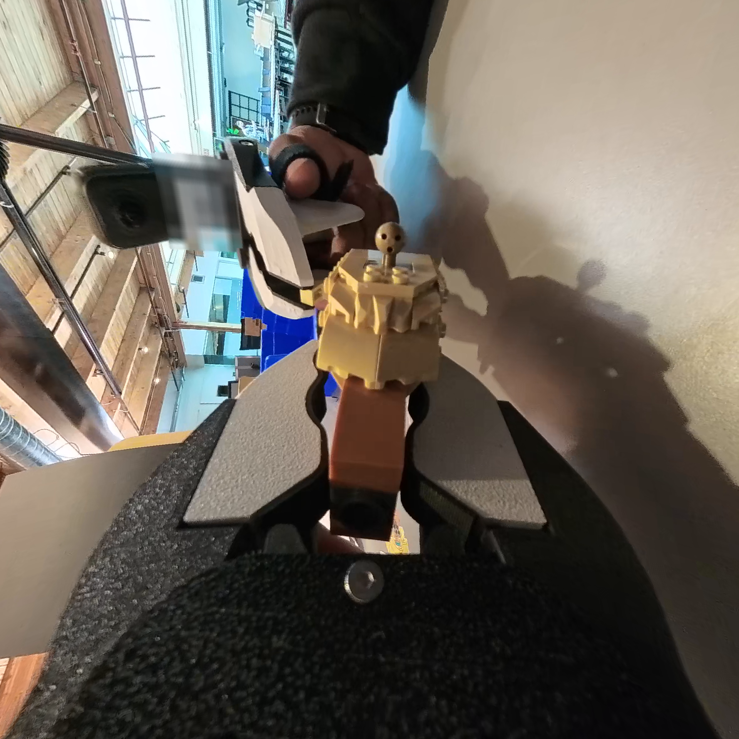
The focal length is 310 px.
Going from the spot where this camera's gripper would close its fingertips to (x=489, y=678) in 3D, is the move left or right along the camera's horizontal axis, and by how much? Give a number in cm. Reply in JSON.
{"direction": "right", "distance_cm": 1.6}

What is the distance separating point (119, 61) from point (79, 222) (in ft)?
7.049

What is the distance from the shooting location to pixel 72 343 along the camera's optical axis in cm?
407.3

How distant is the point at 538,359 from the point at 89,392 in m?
4.250

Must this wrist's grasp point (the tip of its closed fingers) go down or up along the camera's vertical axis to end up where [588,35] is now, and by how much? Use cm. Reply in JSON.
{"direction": "up", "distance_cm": 11.7}

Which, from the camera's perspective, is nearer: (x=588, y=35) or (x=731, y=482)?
(x=731, y=482)

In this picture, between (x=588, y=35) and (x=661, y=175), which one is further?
(x=588, y=35)

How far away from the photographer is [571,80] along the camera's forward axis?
124mm

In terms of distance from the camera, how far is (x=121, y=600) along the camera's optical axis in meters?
0.050

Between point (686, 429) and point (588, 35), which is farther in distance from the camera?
point (588, 35)

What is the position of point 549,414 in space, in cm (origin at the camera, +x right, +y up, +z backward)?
(7.4, -1.9, -12.8)

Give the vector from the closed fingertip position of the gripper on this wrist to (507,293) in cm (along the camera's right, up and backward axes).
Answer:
(6.8, 2.6, -0.9)

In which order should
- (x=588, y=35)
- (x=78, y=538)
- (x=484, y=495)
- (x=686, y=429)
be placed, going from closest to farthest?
1. (x=484, y=495)
2. (x=686, y=429)
3. (x=588, y=35)
4. (x=78, y=538)

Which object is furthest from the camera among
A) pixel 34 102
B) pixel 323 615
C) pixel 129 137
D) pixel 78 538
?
pixel 129 137

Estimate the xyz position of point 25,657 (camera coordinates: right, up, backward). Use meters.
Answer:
(-3.688, -3.089, -3.329)

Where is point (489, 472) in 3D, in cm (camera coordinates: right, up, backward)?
(2.8, -2.4, -7.1)

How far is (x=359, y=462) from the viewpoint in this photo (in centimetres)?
6.8

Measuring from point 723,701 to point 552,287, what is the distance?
0.426 feet

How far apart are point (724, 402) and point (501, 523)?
73 millimetres

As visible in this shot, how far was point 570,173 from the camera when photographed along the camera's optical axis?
4.86 inches

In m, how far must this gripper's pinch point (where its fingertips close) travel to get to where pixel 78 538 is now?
0.683

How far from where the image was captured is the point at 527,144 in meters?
0.144

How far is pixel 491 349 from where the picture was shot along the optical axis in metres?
0.161

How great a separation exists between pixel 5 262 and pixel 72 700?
4935mm

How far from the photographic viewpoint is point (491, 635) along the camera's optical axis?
4.3cm

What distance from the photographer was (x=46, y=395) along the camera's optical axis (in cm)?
292.4

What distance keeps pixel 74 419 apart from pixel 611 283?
4.624 m
